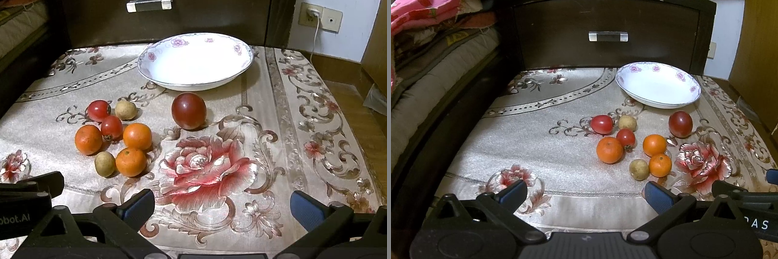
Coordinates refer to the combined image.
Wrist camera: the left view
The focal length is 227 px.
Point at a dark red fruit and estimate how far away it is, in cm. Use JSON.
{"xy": [189, 111], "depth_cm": 24.4}
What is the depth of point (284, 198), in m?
0.200
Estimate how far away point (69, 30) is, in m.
0.384
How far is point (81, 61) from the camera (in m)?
0.387
